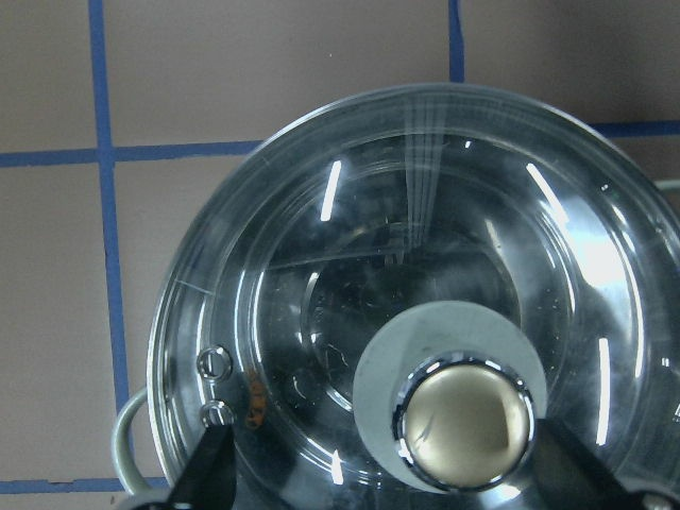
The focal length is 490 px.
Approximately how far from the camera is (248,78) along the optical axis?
33.4cm

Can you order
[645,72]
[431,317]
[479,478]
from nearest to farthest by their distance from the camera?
[479,478] < [431,317] < [645,72]

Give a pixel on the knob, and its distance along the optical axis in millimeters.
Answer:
[463, 425], 145 millimeters

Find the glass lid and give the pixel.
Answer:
(320,266)

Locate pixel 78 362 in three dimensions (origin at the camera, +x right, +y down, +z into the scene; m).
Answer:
(-0.191, 0.078, 0.352)

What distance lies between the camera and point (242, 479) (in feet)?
0.72

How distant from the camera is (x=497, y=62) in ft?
1.08

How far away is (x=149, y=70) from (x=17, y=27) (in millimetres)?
97

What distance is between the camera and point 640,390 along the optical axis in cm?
21.5

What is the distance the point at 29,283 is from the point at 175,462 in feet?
0.72

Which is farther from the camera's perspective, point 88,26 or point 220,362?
point 88,26

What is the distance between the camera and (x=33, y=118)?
0.34m

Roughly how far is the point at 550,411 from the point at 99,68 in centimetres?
35.1

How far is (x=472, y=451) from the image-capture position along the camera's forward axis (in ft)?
0.47

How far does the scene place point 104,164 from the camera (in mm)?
341

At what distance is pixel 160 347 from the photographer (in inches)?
8.25

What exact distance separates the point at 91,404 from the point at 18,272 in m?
0.11

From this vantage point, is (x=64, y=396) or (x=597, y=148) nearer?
(x=597, y=148)

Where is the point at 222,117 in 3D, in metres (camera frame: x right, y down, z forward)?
(-0.084, -0.094, 0.336)
